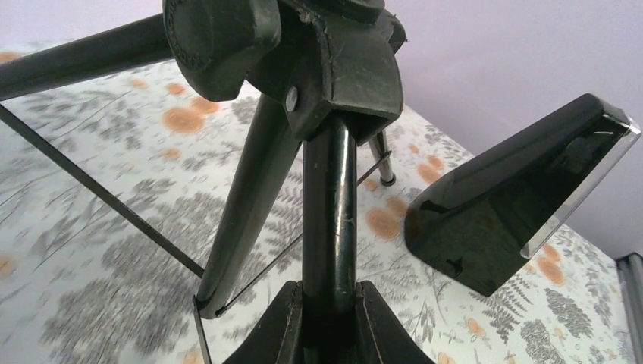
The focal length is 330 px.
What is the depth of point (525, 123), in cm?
55.6
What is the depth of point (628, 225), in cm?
54.1
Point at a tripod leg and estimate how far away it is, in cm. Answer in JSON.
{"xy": [271, 148], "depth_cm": 11.0}
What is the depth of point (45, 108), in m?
0.284
